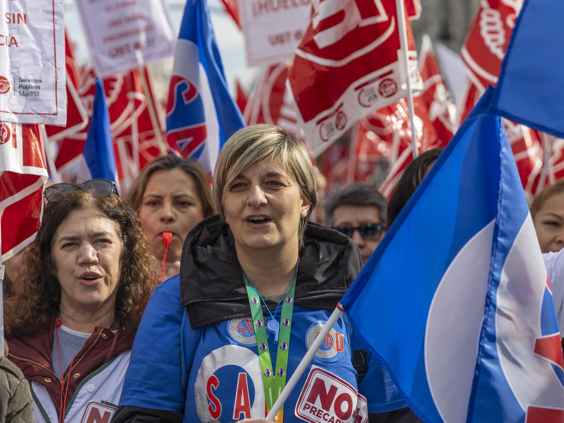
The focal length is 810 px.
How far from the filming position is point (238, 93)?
12139mm

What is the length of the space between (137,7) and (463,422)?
5.26m

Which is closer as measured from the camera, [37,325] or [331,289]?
[331,289]

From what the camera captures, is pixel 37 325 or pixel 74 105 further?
pixel 74 105

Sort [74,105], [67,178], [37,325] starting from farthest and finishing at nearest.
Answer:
[74,105]
[67,178]
[37,325]

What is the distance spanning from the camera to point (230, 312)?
8.86ft

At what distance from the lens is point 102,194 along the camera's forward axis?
3.50m

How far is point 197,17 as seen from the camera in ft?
18.0

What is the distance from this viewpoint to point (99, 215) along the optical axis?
135 inches

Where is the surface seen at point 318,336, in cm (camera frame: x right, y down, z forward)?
(11, 39, 254)

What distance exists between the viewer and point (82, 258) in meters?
3.30

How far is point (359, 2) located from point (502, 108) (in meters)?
2.90

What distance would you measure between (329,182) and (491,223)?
1467 cm

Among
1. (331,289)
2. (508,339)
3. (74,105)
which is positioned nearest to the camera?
(508,339)

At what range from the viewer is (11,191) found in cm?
363

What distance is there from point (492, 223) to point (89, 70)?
6.64 m

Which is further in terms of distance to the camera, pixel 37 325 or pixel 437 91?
pixel 437 91

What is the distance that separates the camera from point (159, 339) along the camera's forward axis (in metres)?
2.66

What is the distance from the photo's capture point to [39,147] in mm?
3530

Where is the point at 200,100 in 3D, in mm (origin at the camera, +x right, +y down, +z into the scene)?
(-564, -771, 5603)

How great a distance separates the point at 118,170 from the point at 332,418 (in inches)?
243

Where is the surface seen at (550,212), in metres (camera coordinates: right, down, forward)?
(1.43, 0.01, 4.30)

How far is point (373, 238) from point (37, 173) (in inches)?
89.0
